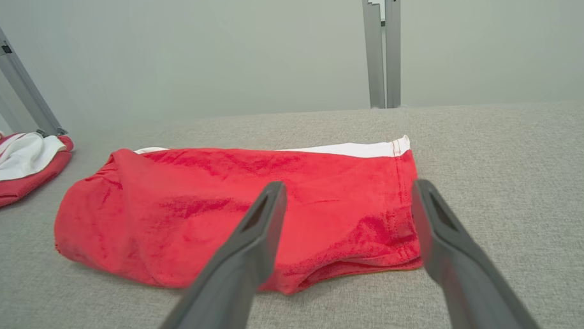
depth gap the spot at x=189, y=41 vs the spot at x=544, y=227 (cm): 58.9
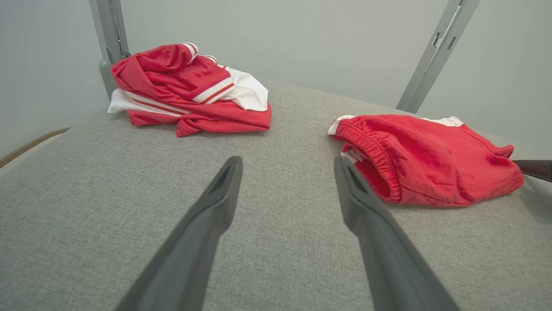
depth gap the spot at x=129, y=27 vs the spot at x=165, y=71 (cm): 47.1
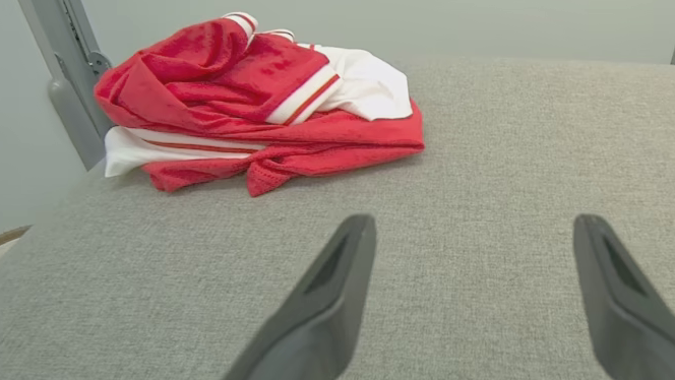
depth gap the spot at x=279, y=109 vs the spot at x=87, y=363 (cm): 7.6
